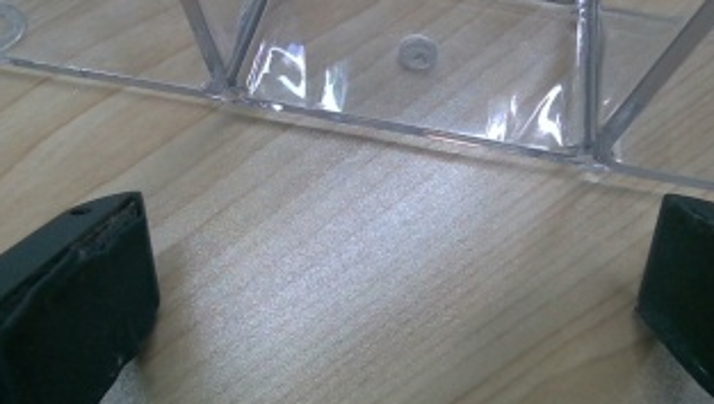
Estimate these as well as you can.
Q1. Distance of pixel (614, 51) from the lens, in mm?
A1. 121 millimeters

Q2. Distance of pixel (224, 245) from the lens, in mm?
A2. 100 millimeters

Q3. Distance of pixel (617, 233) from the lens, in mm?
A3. 101 millimeters

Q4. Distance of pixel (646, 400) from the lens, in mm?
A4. 87 millimeters

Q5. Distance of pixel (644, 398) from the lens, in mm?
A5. 87 millimeters

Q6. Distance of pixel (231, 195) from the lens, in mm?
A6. 105 millimeters

